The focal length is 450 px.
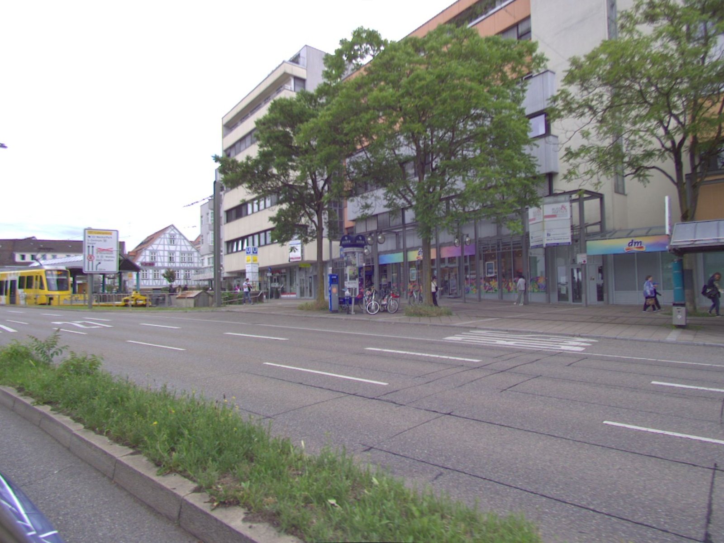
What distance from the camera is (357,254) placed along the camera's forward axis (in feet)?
90.5

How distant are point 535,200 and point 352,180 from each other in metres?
9.32

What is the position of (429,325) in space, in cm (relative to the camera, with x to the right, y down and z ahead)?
(253, 196, 1681)

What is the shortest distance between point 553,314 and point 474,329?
5.54 meters

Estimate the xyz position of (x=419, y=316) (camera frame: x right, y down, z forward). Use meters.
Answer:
(2.47, 1.86, 19.41)

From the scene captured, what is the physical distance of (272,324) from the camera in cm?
1924

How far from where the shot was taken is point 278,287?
2009 inches

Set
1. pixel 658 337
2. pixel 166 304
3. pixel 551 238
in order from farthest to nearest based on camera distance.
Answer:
pixel 166 304 → pixel 551 238 → pixel 658 337

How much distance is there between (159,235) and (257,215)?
105 ft

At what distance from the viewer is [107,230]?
31958 millimetres

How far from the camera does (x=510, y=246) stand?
1118 inches

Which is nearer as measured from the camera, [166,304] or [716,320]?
[716,320]

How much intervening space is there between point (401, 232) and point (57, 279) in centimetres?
3144

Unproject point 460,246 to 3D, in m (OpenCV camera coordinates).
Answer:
(6.36, -1.59, 29.07)

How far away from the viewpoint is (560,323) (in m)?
15.8

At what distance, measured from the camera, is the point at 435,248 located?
33896mm

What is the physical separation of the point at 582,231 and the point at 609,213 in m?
1.74

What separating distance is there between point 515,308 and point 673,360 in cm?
1355

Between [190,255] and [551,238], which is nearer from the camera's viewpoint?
[551,238]

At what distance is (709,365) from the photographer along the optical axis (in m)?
8.70

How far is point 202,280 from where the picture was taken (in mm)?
63903

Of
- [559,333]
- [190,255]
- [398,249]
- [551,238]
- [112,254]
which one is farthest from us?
[190,255]
